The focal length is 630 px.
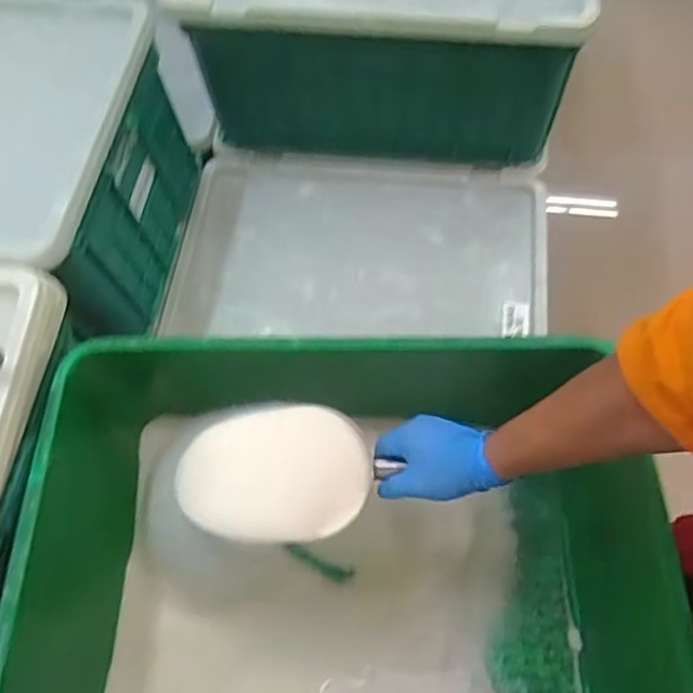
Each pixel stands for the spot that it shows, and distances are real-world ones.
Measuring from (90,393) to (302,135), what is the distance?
0.61 meters

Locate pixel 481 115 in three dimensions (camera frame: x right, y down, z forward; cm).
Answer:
(22.7, -38.9, 104.1)

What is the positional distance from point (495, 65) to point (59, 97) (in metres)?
0.66

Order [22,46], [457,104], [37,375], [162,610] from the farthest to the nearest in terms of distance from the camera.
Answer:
1. [457,104]
2. [22,46]
3. [162,610]
4. [37,375]

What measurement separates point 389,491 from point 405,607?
0.25 metres

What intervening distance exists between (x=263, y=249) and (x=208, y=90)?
320mm

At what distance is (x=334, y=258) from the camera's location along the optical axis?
1.08 m

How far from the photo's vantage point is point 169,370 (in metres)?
0.76

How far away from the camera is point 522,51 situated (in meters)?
0.90

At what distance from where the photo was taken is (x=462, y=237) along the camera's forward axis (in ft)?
3.60

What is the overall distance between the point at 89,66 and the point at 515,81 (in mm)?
642

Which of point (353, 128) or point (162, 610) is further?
point (353, 128)

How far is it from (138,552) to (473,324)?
2.032 feet

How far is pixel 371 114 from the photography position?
1068 mm

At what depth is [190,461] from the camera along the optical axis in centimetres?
66.3

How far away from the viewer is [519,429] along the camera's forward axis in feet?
1.86

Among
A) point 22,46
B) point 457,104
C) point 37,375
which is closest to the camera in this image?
point 37,375

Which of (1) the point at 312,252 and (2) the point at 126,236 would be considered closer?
(2) the point at 126,236

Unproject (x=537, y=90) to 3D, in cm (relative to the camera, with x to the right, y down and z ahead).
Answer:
(30.4, -40.7, 97.9)

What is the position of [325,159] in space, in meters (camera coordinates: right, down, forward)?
(-0.038, -0.343, 1.145)

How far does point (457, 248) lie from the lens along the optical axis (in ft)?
3.58

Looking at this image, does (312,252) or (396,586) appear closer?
(396,586)

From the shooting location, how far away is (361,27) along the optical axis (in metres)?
0.88
